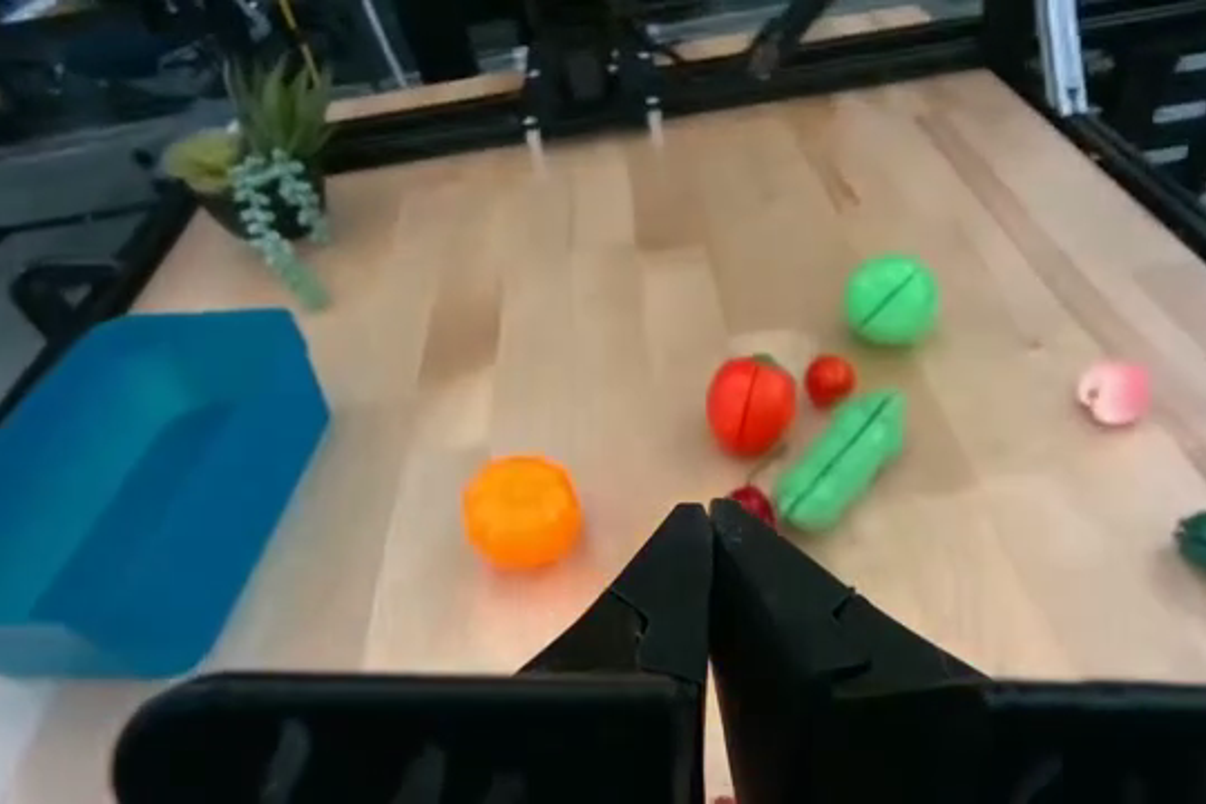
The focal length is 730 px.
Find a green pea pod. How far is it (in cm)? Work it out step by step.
Pixel: (829, 476)
Edges: (819, 437), (869, 482)
Apparent span = sqrt((869 - 819)**2 + (482 - 437)**2) = 67 px
Actual span ~ 2.9 cm
Depth = focal length * actual span / apparent span = 730 * 2.9 / 67 = 31.6 cm
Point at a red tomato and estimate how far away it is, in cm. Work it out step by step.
Pixel: (751, 403)
Edges: (751, 358), (751, 454)
Apparent span = 454 - 358 = 96 px
Actual span ~ 4.6 cm
Depth = focal length * actual span / apparent span = 730 * 4.6 / 96 = 35.0 cm
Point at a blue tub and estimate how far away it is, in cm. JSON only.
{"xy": [101, 521], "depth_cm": 38.6}
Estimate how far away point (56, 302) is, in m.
0.525
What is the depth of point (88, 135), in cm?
307.3
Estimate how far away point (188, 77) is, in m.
2.820
